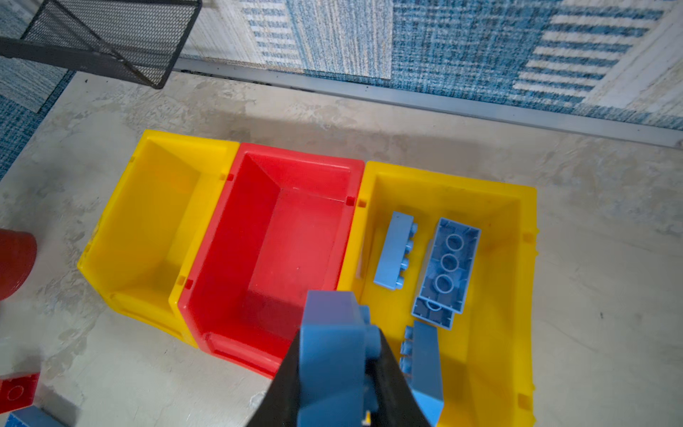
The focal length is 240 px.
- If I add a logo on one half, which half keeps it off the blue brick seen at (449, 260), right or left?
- left
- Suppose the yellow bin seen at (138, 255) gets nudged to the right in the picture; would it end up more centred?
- yes
